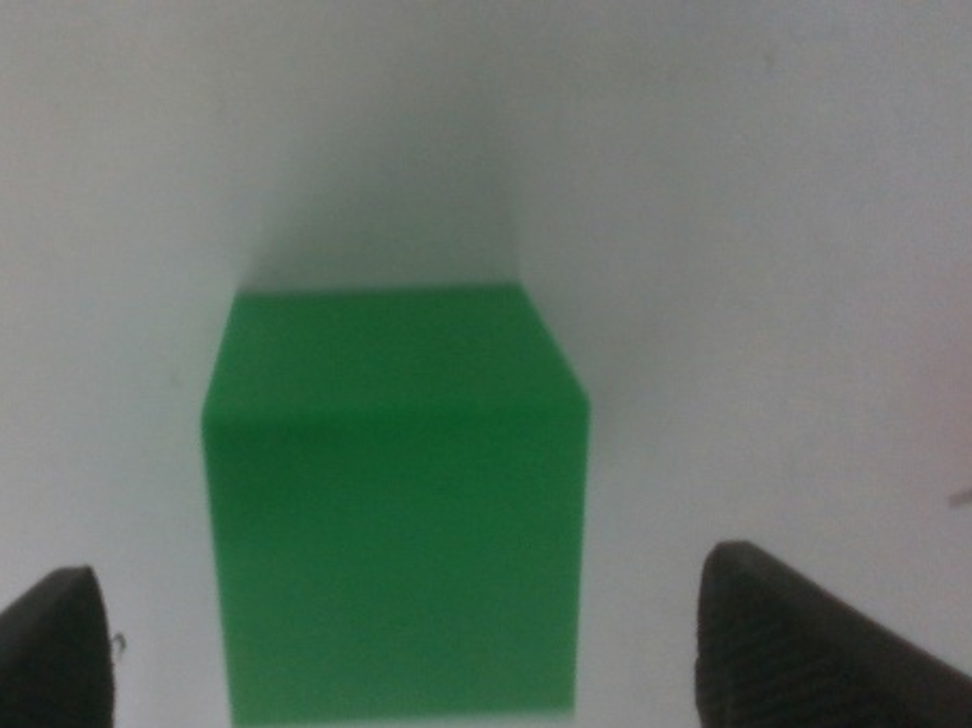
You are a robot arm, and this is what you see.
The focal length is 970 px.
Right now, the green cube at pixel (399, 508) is 0.6 in from the gripper tips.
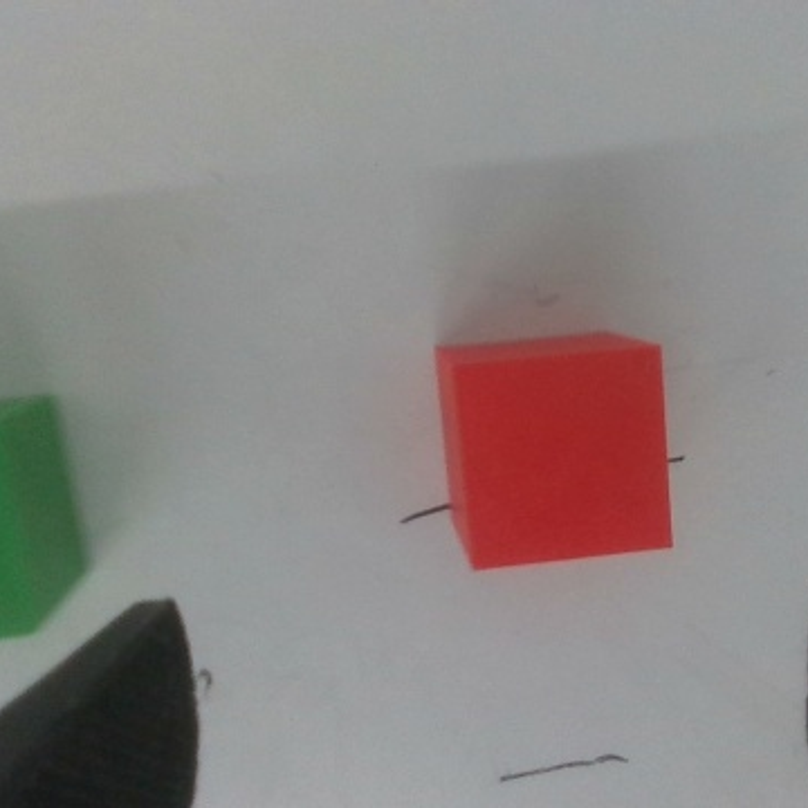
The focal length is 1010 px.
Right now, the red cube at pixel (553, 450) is 3.6 in from the gripper tips.
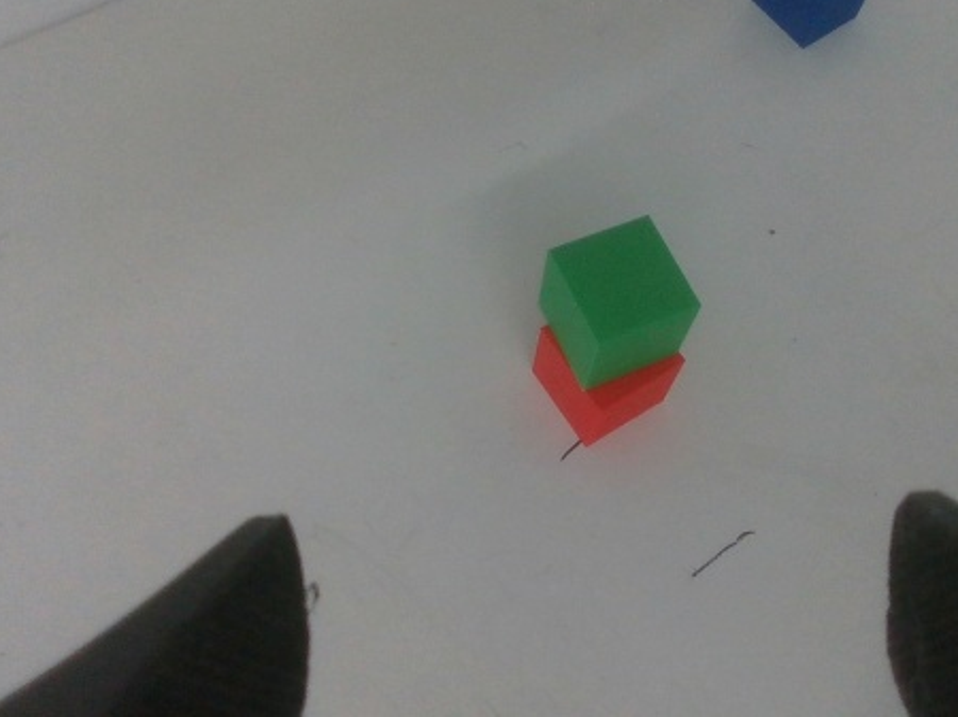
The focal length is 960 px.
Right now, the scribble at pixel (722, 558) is 14.0 in from the gripper tips.
